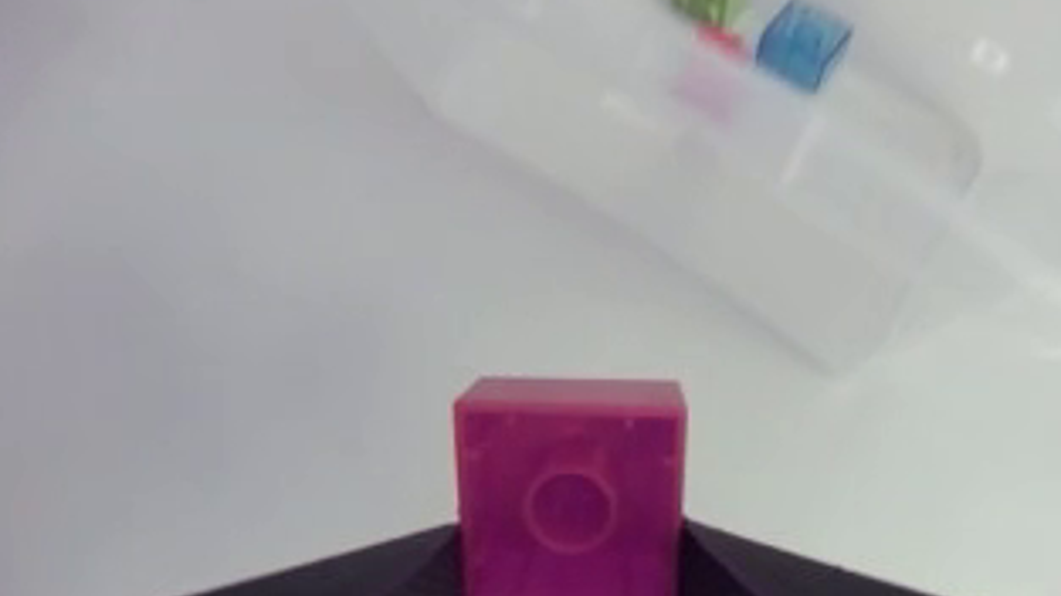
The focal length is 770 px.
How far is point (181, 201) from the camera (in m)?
0.349
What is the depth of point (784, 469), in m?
0.282
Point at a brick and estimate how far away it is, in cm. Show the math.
Position in the image: (567, 489)
Edges: (460, 495), (684, 500)
Apparent size = sqrt((684 - 460)^2 + (500 - 495)^2) = 224 px
True size: about 2.9 cm
Distance from the camera = focal length * true size / apparent size = 770 * 2.9 / 224 = 10.0 cm
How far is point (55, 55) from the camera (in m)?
0.399
